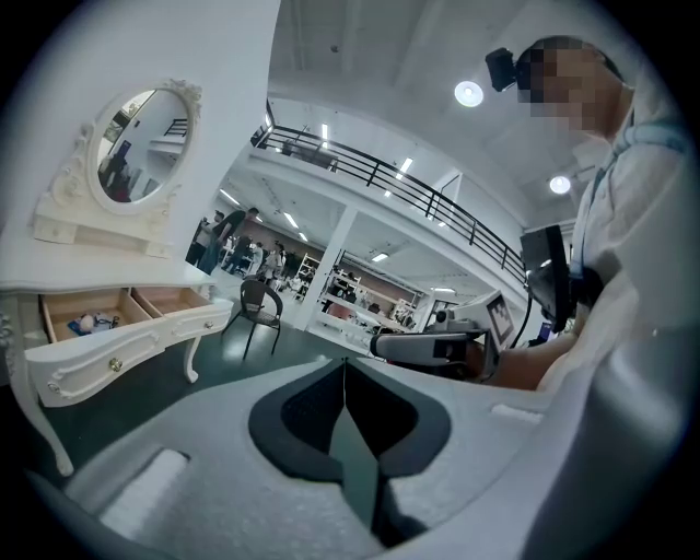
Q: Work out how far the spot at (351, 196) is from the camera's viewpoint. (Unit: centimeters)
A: 276.5 centimeters.
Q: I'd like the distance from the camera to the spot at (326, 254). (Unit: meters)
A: 2.783 meters.
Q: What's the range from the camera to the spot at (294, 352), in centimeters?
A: 193.8 centimeters.
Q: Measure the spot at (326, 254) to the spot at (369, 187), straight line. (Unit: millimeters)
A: 1436 millimeters.
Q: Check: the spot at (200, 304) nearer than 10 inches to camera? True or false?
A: False.
